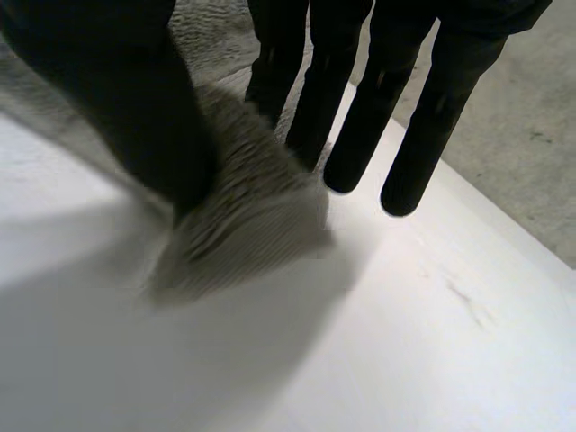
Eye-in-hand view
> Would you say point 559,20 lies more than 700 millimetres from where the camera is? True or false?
false
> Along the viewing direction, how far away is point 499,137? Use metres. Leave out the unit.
0.528
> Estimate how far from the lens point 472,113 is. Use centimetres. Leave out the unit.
53.7
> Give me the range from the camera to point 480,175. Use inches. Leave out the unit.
21.7
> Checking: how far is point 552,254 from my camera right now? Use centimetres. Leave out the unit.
51.9
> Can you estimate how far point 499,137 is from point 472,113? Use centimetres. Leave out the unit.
5.3
